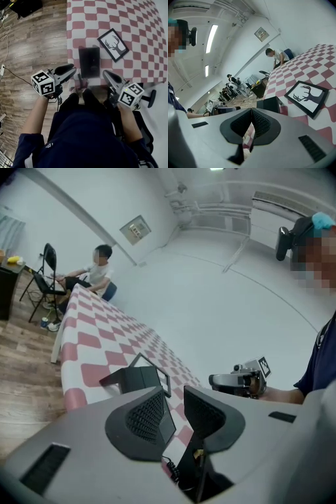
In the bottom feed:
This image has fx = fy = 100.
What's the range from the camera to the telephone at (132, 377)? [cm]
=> 18.0 centimetres
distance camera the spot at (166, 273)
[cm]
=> 156.1 centimetres
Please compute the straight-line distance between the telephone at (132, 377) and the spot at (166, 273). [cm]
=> 180.2 centimetres
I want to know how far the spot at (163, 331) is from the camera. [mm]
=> 1272 millimetres
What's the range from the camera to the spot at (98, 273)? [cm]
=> 109.9 centimetres
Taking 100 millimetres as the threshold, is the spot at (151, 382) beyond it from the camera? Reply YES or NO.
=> YES
